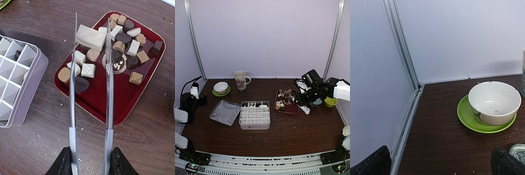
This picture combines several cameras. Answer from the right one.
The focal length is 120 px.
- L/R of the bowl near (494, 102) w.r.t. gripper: right
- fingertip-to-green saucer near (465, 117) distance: 0.20 m
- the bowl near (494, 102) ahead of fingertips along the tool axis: 0.19 m
